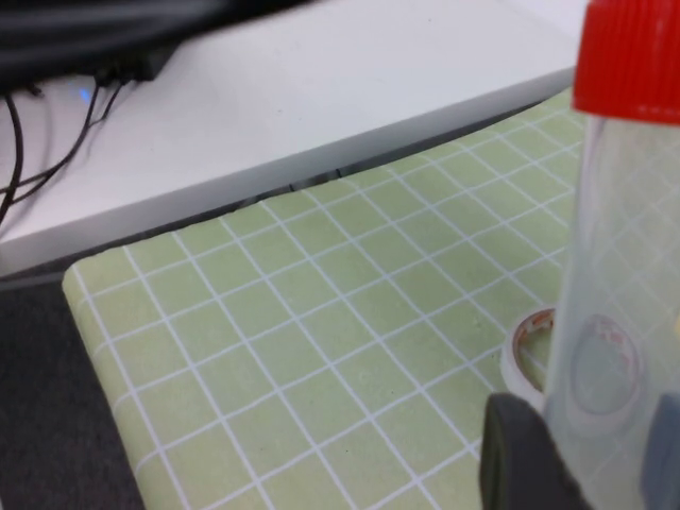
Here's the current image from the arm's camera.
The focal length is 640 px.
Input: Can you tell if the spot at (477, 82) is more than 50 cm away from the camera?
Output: yes
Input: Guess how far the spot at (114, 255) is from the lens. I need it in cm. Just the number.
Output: 51
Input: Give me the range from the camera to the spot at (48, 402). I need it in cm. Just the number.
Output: 132
